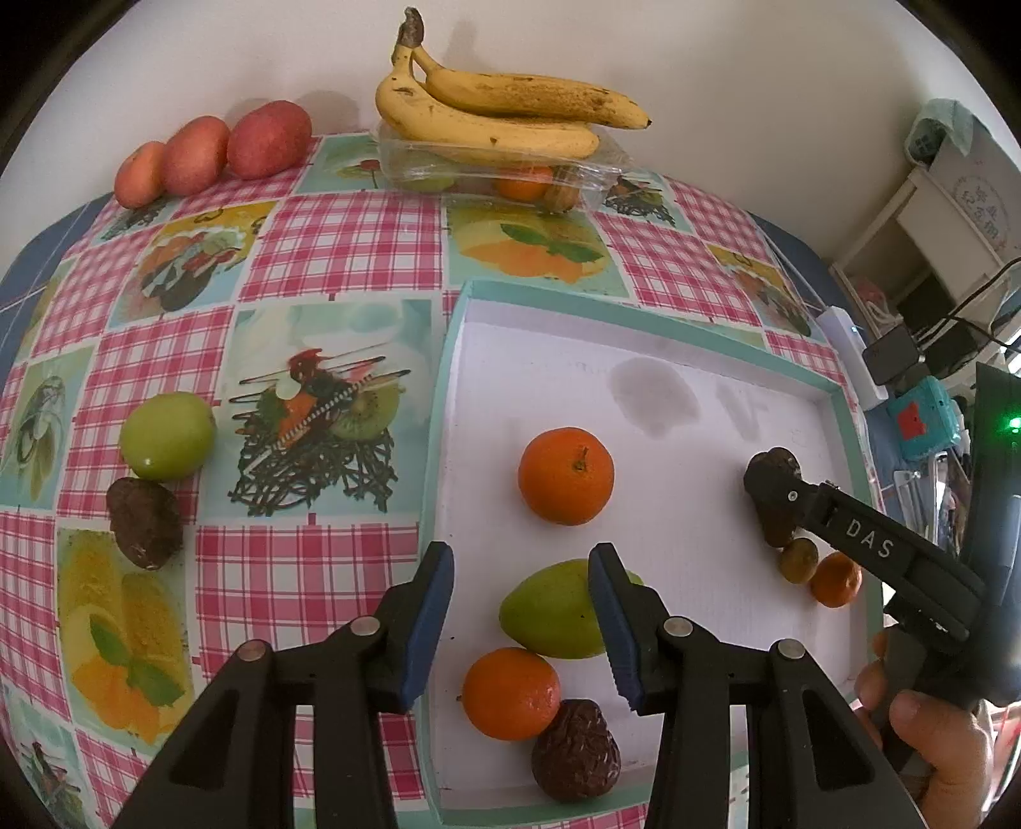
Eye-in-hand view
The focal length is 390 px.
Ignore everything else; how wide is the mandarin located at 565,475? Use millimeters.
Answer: 38 millimeters
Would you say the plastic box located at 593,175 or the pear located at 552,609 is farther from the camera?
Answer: the plastic box
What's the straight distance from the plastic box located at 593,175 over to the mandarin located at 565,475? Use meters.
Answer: 0.21 meters
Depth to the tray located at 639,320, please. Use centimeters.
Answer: 20 centimeters
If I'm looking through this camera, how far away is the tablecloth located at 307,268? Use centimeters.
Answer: 19 centimeters
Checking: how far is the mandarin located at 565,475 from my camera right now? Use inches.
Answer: 6 inches
